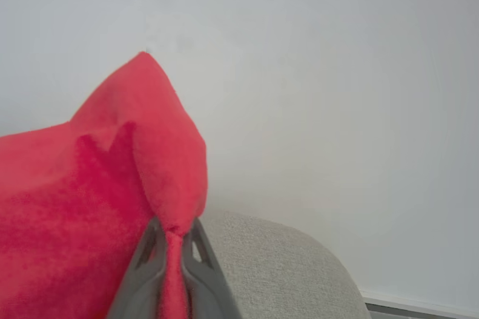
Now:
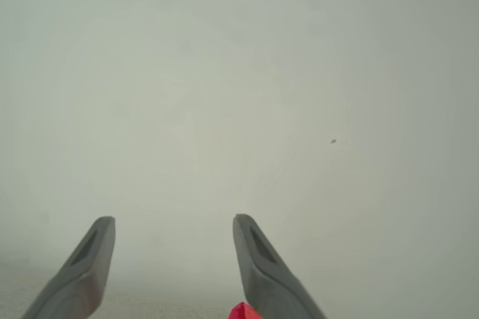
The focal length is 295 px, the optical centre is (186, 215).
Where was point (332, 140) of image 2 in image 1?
out of view
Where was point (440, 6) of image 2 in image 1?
out of view
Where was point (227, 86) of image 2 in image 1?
out of view
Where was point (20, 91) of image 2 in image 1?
out of view
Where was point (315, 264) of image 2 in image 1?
[302, 158]
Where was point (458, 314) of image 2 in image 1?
[438, 231]
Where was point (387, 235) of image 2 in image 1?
[400, 131]
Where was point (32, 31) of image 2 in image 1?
out of view
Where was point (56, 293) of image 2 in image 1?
on the gripper
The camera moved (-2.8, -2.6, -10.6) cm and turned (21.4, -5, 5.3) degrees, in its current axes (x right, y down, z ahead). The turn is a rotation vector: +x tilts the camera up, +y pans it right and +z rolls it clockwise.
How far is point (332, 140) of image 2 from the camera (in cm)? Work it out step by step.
In image 1: out of view, so can't triangulate
Estimated depth ≈ 38.7 cm
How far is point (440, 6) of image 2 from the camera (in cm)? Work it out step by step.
In image 1: out of view, so can't triangulate
Estimated depth ≈ 31.9 cm
